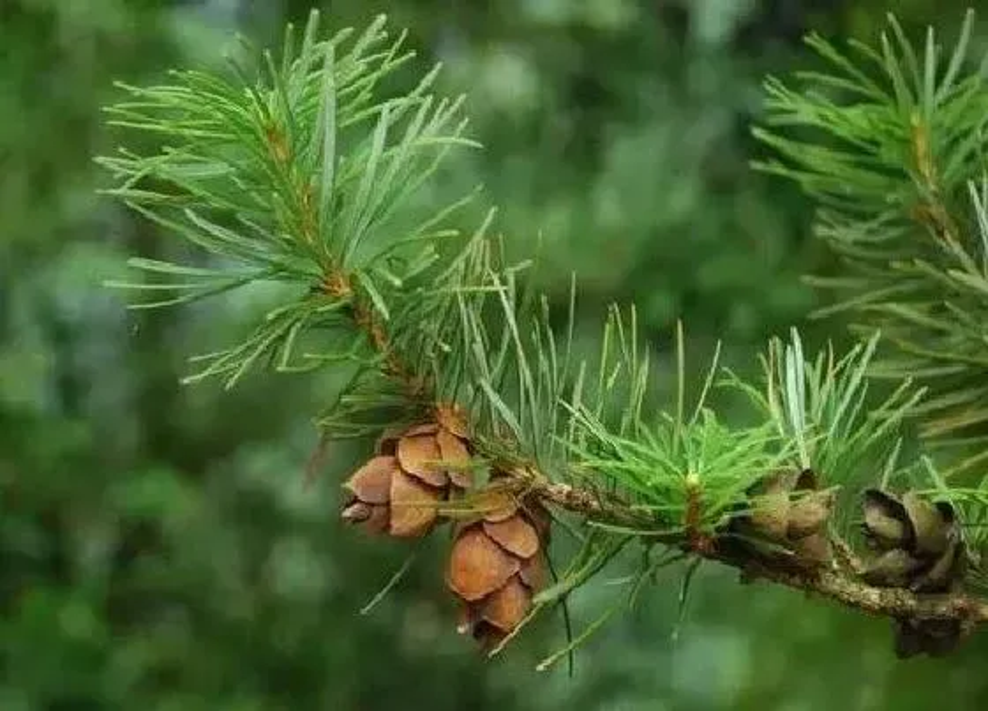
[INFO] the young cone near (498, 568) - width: 15 mm
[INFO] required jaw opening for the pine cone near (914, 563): 17 mm
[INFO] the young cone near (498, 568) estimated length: 23 mm
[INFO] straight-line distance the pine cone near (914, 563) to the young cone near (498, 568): 64 mm
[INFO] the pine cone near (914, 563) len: 25 mm
